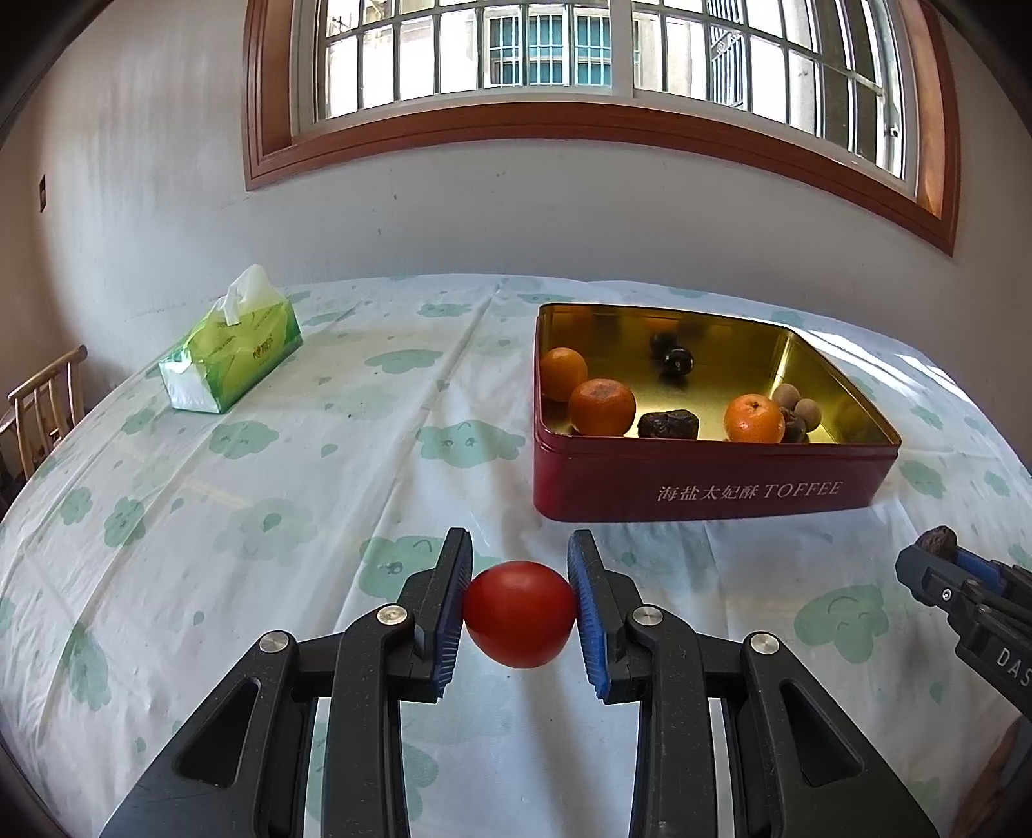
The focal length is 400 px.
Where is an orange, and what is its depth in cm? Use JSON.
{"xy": [604, 409], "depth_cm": 22.5}
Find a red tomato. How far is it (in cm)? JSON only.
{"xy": [517, 606], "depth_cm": 9.3}
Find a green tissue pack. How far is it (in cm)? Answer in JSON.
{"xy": [249, 332], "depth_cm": 29.6}
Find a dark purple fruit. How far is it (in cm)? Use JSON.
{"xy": [664, 423], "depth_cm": 21.4}
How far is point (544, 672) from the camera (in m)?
0.132
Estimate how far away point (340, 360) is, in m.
0.340
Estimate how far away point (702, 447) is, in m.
0.163
